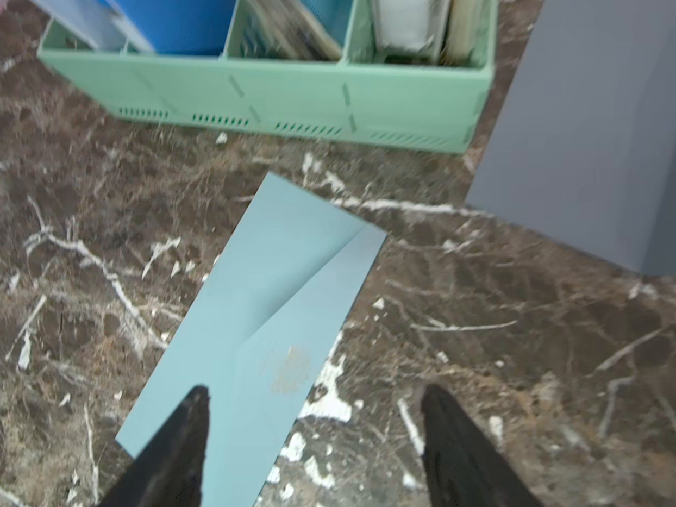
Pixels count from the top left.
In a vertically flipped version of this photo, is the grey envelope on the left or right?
right

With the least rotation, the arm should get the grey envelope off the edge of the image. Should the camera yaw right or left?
left

